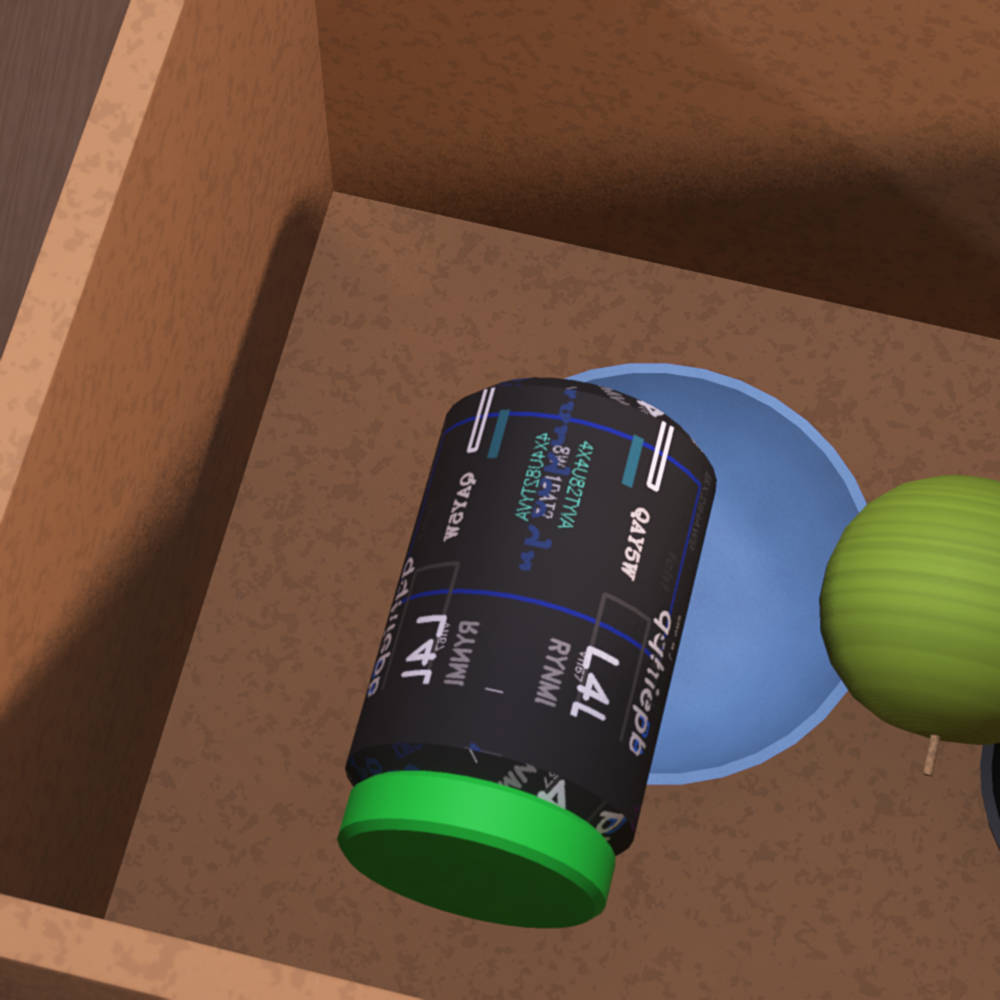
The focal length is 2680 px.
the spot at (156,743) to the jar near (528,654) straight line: 14.2 centimetres
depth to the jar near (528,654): 63.6 centimetres
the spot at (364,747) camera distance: 64.4 centimetres
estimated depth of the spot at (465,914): 67.6 centimetres
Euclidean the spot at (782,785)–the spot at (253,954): 15.0 centimetres
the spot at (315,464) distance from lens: 77.0 centimetres
